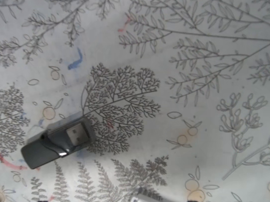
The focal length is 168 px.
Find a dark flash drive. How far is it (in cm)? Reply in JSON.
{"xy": [58, 142], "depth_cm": 11.5}
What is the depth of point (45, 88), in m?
0.117
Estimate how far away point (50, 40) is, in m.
0.111
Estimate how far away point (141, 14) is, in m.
0.104
